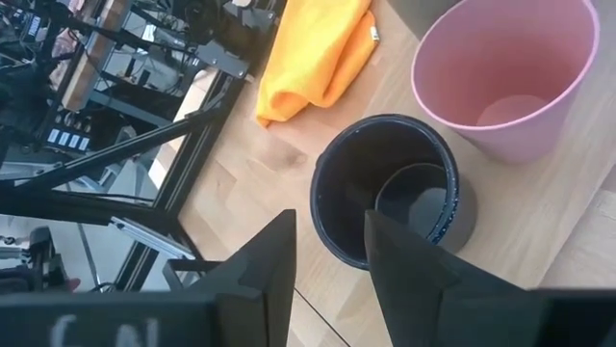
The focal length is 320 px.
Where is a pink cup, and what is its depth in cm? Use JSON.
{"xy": [507, 49], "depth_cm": 20.5}
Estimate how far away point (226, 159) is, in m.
0.544
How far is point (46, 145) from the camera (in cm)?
156.3
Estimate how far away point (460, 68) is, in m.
0.211
